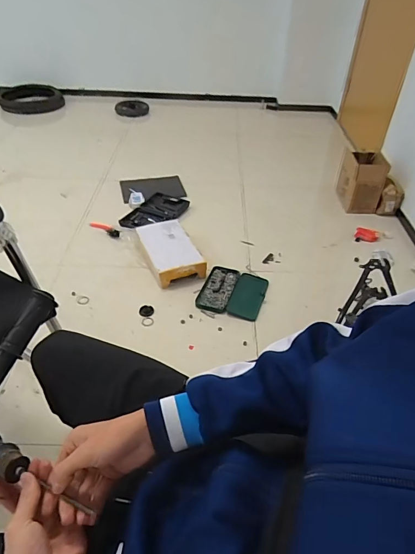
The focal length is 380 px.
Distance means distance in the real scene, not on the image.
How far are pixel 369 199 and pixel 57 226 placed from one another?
1528 mm

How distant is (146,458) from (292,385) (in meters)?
0.182

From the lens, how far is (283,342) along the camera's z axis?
46.3 centimetres

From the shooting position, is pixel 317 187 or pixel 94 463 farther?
pixel 317 187

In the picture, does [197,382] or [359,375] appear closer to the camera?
[359,375]

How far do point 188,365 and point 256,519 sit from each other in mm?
968

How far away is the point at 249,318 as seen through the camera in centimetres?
139.3

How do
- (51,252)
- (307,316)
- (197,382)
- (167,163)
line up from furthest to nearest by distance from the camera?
(167,163)
(51,252)
(307,316)
(197,382)

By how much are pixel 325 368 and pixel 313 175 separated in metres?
2.129

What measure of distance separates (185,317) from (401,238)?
1.097 metres

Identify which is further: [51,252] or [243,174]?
[243,174]

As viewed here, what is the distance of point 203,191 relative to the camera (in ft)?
6.919

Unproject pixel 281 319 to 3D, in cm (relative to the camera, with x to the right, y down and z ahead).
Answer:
(28.0, 16.0, 140.2)

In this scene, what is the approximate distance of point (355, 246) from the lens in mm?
1762

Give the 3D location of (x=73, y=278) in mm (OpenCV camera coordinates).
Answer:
(-545, 9, 1581)

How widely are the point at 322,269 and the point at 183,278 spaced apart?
0.609m

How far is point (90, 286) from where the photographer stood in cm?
155.2

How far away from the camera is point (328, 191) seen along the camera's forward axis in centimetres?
215.4

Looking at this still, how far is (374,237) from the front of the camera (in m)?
1.797

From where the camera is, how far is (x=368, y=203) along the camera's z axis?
1.993 metres

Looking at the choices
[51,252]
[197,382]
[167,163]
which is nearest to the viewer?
[197,382]

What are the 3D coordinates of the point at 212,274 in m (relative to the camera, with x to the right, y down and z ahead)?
(0.026, -0.007, 1.587)

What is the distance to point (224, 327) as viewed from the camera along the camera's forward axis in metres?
1.369
